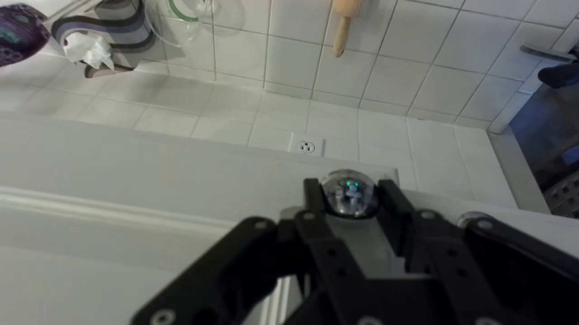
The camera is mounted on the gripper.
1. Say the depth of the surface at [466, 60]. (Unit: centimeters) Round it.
about 66 cm
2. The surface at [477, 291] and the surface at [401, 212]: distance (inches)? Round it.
about 2 in
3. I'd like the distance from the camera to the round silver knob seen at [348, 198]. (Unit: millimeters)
about 167 mm
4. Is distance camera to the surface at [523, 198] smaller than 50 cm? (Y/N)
N
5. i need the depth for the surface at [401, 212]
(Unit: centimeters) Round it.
about 13 cm
